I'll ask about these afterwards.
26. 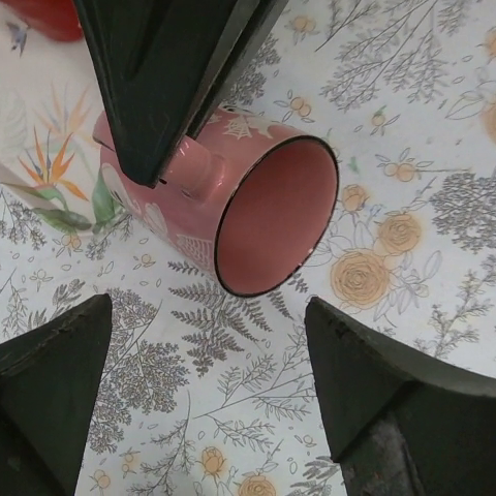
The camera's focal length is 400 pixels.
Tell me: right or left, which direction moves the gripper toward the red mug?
Left.
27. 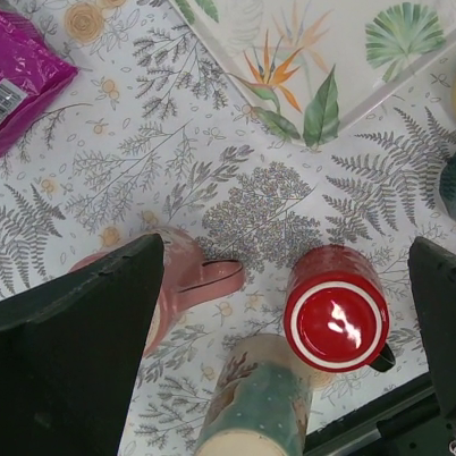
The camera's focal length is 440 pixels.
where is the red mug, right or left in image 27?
Right.
